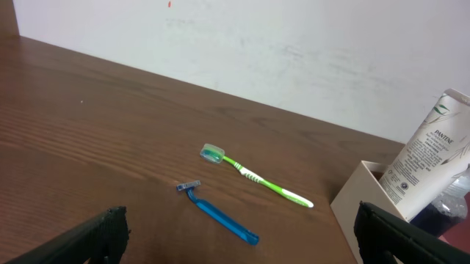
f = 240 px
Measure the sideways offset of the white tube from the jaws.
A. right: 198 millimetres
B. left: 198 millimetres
A
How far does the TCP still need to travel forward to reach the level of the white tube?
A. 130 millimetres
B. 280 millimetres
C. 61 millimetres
A
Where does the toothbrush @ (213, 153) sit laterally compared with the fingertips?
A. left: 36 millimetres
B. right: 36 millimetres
A
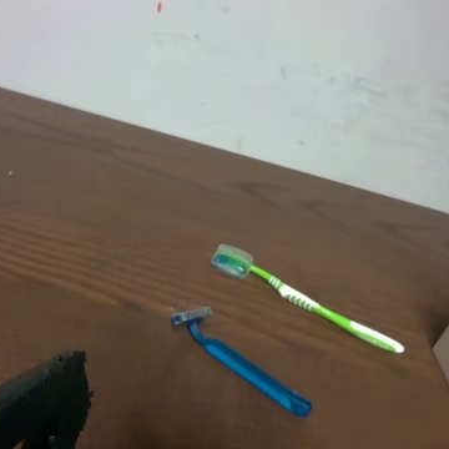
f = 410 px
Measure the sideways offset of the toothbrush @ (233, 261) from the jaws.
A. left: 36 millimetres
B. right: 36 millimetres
A
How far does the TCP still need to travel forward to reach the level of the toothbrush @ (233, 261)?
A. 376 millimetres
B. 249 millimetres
B
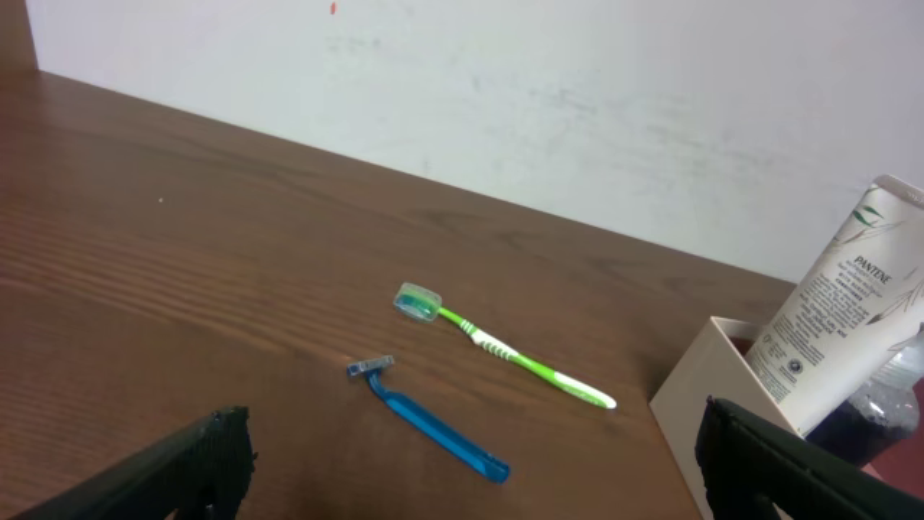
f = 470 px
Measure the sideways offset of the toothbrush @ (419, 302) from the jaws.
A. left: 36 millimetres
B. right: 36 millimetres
A
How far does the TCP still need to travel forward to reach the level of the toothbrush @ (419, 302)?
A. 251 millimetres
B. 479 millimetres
A
